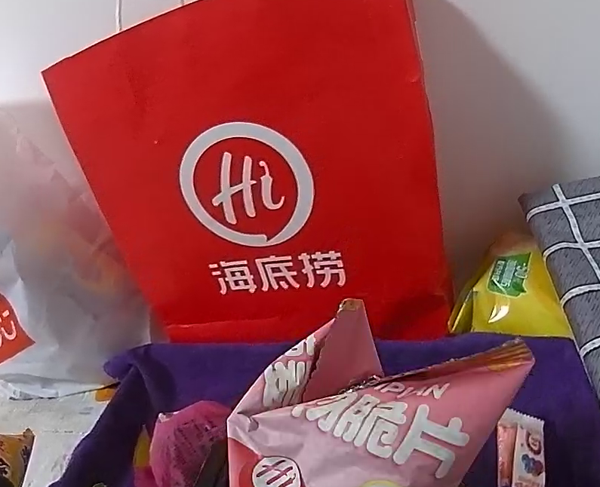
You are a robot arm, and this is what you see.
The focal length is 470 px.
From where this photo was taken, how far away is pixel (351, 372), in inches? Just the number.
4
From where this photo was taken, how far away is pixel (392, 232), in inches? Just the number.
11
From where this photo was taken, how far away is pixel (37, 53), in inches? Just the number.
14
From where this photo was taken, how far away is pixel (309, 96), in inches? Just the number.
10
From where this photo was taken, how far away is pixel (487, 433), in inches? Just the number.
3
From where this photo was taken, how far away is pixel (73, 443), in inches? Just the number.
13
